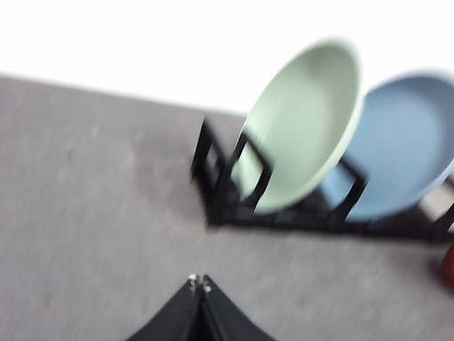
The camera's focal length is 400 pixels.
> If you compare how far the black plate rack at (x=219, y=194) and the blue plate at (x=408, y=141) are from the gripper's fingertips, which one is farther?
the blue plate
> In image coordinates, is the green plate at (x=302, y=122) located right or left of the blue plate at (x=408, y=141)?
left
> The green plate at (x=302, y=122) is the goal: which vertical direction on screen gets the black plate rack at (x=219, y=194) there?
up
